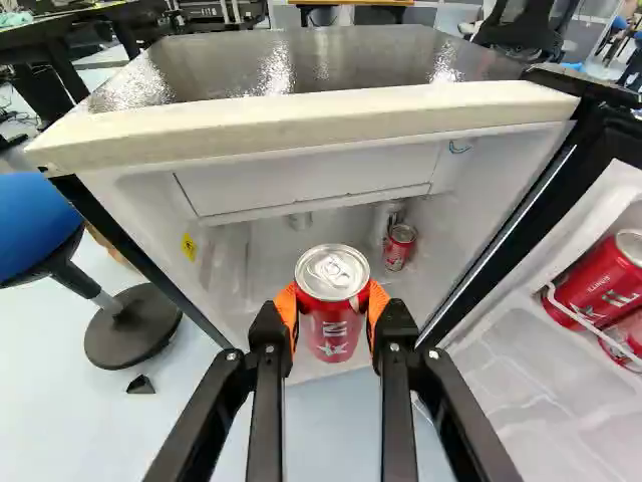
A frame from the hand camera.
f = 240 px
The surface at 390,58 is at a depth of 27.4 centimeters.
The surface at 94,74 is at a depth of 302.2 centimeters.
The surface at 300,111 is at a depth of 17.2 centimeters.
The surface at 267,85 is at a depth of 21.4 centimeters.
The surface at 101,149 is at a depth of 15.5 centimeters.
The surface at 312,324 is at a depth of 17.7 centimeters.
